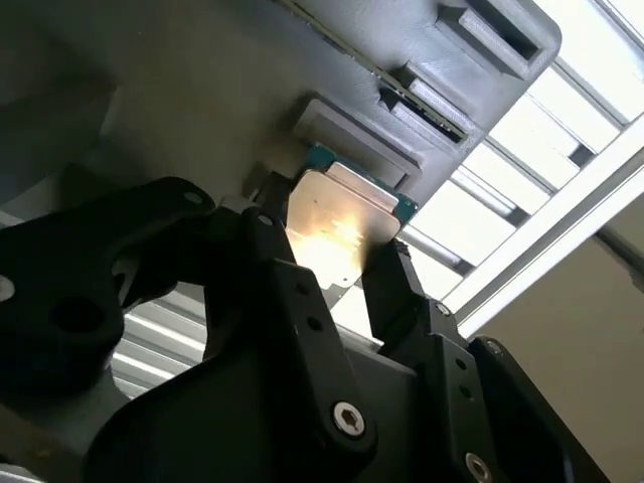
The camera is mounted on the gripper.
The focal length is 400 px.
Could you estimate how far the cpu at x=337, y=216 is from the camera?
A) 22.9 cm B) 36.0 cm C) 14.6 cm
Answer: C)
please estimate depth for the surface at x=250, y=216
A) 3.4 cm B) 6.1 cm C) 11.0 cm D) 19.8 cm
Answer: C)
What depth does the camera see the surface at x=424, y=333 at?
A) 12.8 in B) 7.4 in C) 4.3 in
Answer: C)
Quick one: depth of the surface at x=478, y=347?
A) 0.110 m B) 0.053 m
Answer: A)
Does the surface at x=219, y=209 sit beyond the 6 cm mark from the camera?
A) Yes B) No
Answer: A)
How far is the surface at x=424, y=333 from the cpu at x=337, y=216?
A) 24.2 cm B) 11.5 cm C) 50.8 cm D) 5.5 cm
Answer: D)
